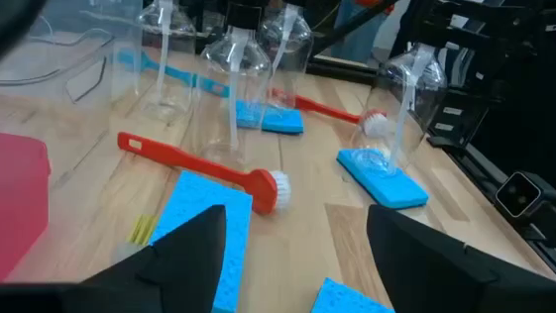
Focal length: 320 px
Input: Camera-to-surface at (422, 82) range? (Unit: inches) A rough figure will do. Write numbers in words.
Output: thirteen inches
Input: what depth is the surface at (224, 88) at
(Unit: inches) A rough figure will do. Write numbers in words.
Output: twelve inches
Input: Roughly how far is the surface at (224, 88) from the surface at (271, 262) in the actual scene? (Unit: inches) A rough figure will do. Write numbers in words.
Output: six inches
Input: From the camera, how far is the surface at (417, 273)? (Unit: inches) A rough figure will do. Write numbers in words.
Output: three inches
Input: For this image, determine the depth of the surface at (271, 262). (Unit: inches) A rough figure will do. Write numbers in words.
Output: ten inches
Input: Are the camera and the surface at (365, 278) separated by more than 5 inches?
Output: yep
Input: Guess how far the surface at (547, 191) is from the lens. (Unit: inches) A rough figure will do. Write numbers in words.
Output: fourteen inches
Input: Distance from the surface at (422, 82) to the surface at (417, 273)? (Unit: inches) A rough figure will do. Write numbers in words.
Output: twelve inches
